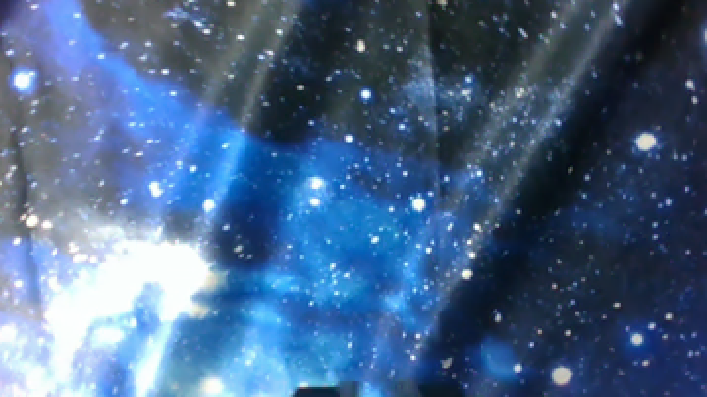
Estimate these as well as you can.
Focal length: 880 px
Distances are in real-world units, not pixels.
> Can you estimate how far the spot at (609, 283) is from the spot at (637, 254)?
Around 1.8 cm, point to point.
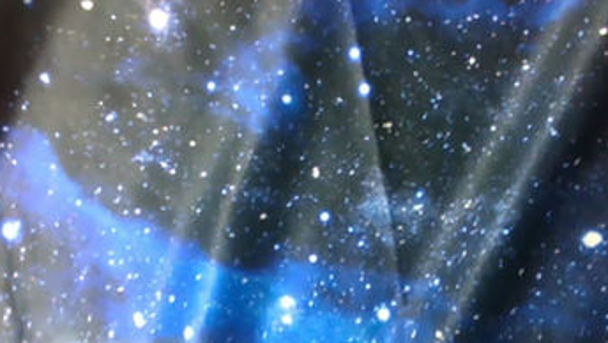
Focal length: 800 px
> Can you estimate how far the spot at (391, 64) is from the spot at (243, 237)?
Around 11.1 cm, point to point.
